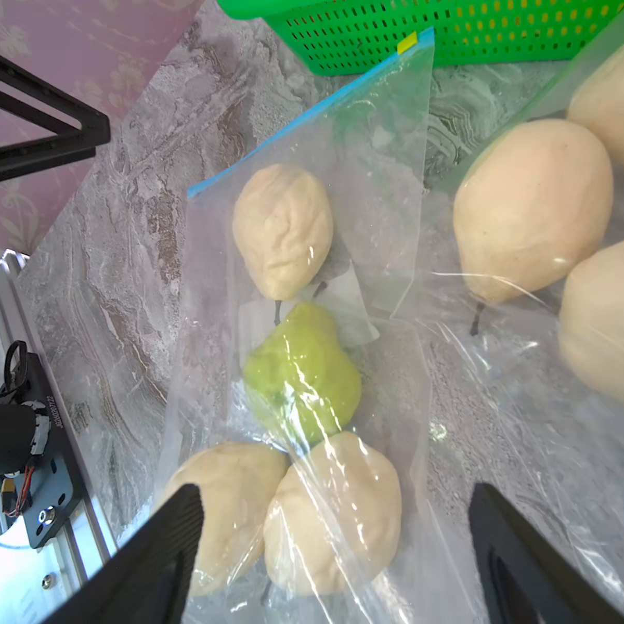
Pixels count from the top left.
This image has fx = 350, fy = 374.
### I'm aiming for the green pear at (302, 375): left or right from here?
Relative to my fingers, the green pear at (302, 375) is on my left.

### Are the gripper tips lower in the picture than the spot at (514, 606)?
No.

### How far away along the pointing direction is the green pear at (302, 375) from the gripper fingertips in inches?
The approach depth from the fingertips to the green pear at (302, 375) is about 4.1 inches.

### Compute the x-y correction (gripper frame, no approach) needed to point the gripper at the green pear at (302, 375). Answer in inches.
In the gripper's frame, pointing the fingers straight at the green pear at (302, 375) calls for a shift of 0.7 inches to the left and 1.5 inches down.

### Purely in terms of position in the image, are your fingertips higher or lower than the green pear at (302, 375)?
The fingertips are lower in the image.

